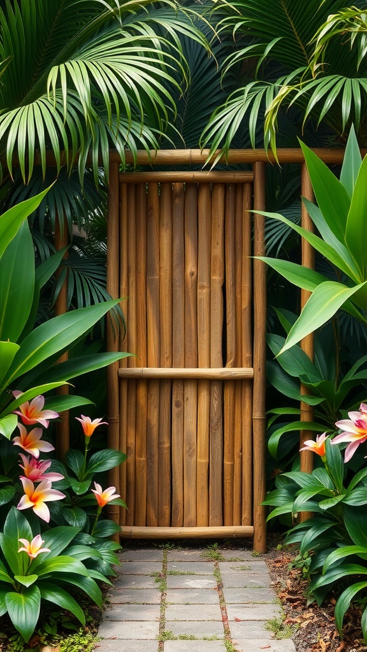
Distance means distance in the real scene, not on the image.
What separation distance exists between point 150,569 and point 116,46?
228 cm

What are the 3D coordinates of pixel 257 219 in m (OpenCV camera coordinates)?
(0.35, -0.51, 3.06)

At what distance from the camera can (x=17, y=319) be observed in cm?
257

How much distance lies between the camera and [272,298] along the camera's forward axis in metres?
3.65

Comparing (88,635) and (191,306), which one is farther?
(191,306)

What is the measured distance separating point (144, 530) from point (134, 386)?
695mm

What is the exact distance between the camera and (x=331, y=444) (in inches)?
103

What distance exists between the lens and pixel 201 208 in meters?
3.11

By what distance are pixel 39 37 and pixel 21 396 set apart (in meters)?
1.58

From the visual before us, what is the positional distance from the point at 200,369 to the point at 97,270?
2.29 ft

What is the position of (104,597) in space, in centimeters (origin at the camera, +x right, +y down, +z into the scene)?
(-32, 109, 260)

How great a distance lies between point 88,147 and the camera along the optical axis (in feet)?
9.00

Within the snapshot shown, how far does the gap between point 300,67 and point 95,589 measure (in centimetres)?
245

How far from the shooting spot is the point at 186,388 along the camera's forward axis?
10.4 ft

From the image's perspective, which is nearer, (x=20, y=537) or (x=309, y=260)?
(x=20, y=537)

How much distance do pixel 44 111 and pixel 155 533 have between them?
6.48 ft

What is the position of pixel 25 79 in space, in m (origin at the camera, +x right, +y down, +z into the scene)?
(-0.70, -1.10, 2.88)

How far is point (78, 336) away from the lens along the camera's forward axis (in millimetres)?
2613

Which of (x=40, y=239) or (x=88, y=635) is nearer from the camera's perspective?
(x=88, y=635)

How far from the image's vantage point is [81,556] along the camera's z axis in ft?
7.91

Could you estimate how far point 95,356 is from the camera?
281 centimetres
